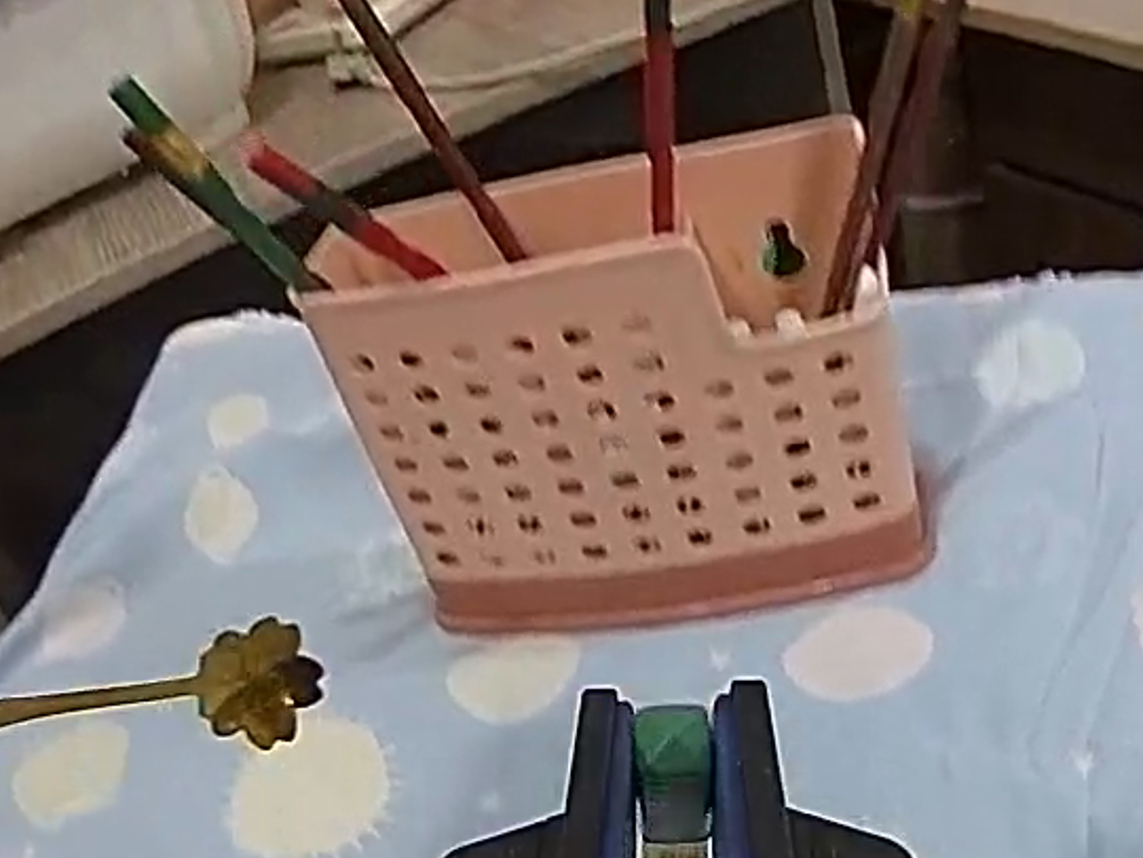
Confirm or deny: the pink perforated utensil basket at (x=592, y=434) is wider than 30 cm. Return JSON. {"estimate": false}
